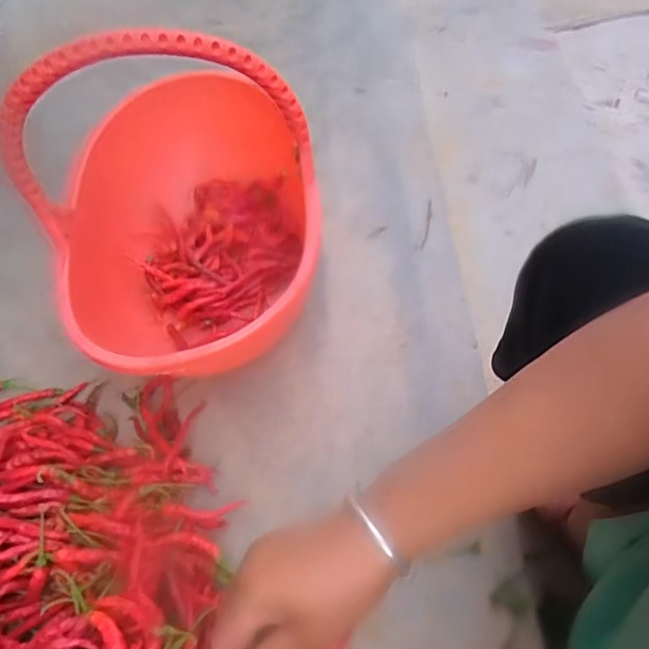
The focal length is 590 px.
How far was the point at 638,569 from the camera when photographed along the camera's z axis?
399mm

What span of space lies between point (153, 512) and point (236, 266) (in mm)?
371

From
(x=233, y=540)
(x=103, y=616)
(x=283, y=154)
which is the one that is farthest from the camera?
(x=283, y=154)

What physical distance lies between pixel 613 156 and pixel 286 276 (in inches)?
31.81

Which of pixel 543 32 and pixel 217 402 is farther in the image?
pixel 543 32

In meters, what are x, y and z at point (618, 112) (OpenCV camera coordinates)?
(0.681, -0.489, 1.334)

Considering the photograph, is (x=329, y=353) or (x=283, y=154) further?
(x=283, y=154)

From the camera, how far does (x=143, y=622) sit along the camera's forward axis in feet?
1.797

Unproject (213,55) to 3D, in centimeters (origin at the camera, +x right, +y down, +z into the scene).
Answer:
(-11.5, -28.2, 64.9)

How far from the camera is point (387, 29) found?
1.384m

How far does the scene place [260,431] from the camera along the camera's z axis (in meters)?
0.738

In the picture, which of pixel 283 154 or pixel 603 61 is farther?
pixel 603 61

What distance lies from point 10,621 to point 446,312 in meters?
0.608

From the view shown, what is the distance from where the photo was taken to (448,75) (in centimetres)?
131.8

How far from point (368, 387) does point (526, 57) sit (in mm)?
1000

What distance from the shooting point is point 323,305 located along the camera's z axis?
2.709 feet

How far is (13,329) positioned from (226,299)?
0.346 metres

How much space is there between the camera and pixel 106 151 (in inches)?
36.94

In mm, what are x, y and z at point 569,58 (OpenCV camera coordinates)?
(599, -645, 1422)

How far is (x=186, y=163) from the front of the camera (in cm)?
96.4

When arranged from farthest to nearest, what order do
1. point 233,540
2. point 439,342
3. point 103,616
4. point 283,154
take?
1. point 283,154
2. point 439,342
3. point 233,540
4. point 103,616

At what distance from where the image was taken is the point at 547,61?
135.7cm

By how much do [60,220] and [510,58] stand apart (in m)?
1.071
